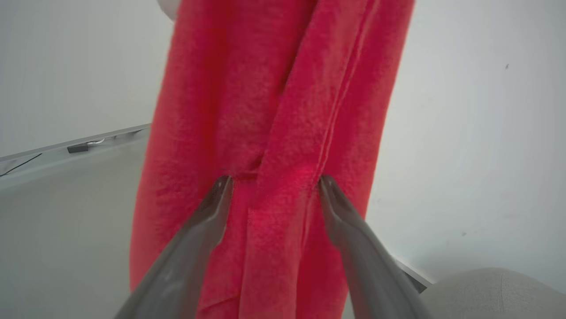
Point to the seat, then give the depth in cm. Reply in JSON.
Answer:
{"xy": [495, 288], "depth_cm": 32.9}

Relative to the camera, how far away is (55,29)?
529mm

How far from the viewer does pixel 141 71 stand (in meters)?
0.730

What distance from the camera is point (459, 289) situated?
37.4cm

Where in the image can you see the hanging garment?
(265, 97)

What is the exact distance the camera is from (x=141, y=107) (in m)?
0.795

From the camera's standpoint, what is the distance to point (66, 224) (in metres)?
0.553

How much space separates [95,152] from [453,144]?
3.725 feet

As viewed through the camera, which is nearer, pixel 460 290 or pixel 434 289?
pixel 460 290

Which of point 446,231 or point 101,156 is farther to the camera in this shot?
point 101,156

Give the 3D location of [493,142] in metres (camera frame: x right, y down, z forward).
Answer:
(0.419, -0.068, 0.405)

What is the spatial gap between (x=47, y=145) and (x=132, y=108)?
29.4 centimetres

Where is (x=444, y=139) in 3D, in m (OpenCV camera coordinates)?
(0.352, -0.083, 0.456)

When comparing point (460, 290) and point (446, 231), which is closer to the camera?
point (460, 290)

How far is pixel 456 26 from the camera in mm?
375

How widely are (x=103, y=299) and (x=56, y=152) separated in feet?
1.791

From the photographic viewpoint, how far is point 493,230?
45.7cm

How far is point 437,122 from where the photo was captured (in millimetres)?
453

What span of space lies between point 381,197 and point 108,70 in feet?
3.091
